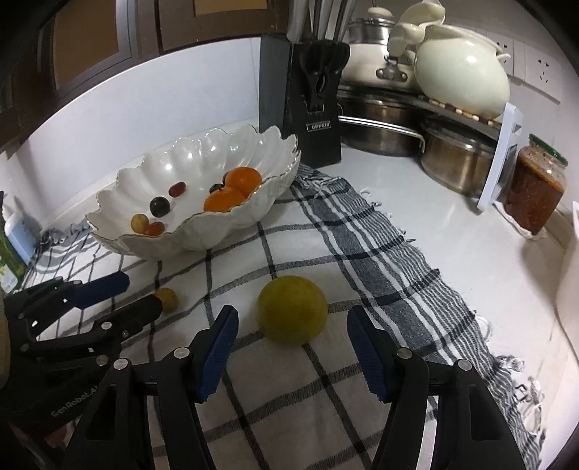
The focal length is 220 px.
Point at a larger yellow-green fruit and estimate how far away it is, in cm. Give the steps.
Pixel: (292, 306)
Opposite edges: (257, 310), (327, 310)
Span in the image = 327 - 257 = 70 px
Actual span ≈ 4.4 cm
Depth = focal length × actual span / span in the image = 220 × 4.4 / 70 = 13.8 cm
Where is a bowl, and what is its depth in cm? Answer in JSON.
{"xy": [199, 162], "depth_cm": 33.4}
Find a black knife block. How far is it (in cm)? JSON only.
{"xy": [282, 75], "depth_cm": 23.2}
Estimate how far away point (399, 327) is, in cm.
14.7
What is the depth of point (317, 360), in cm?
13.8
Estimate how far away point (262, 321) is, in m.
0.135
